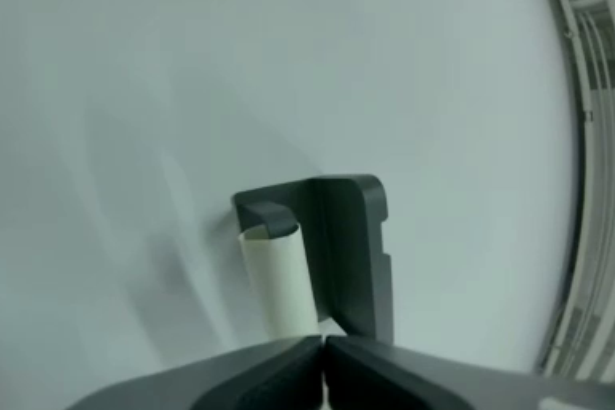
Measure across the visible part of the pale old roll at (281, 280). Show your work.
Actual span: about 3.8 cm
Opposite edges: (252, 286), (309, 276)
Apparent span = sqrt((309 - 252)^2 + (286 - 276)^2) = 58 px
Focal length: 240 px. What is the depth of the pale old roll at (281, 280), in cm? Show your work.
Distance = focal length * actual span / apparent span = 240 * 3.8 / 58 = 15.7 cm
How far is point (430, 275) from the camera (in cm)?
29.7
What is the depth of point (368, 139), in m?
0.244
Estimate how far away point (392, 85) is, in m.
0.244
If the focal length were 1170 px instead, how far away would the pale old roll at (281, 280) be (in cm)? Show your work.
Distance = focal length * actual span / apparent span = 1170 * 3.8 / 58 = 76.7 cm
